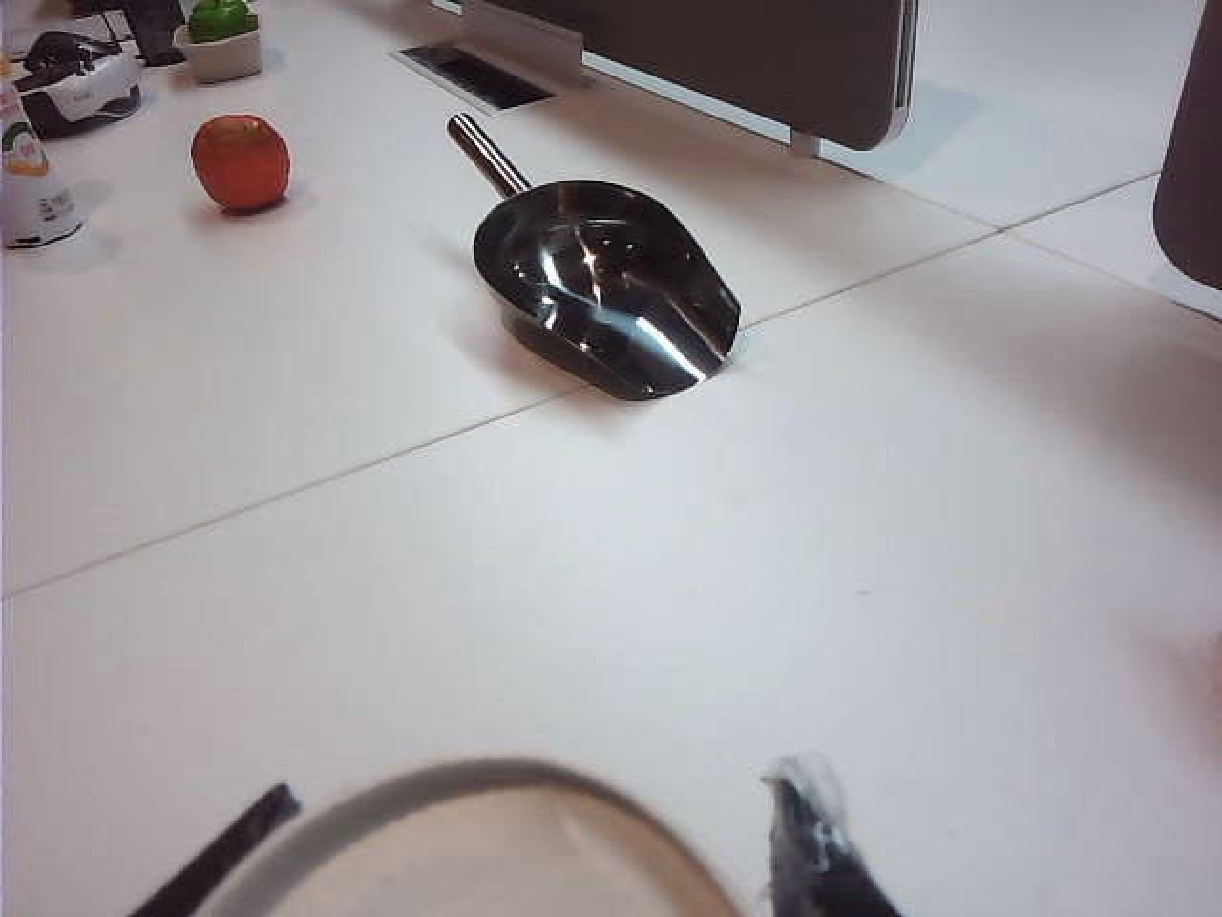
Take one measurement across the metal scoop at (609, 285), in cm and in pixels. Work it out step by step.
Real size ≈ 16.3 cm
Edges: (478, 225), (733, 343)
Apparent size = √((733 − 478)² + (343 − 225)²) = 281 px
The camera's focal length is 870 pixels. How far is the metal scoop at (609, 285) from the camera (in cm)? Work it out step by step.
Depth = focal length × real size ÷ apparent size = 870 × 16.3 ÷ 281 = 50.5 cm
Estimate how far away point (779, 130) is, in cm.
77.3
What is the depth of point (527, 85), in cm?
93.6
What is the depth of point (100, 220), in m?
0.72
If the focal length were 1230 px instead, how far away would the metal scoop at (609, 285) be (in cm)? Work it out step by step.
Depth = focal length × real size ÷ apparent size = 1230 × 16.3 ÷ 281 = 71.3 cm
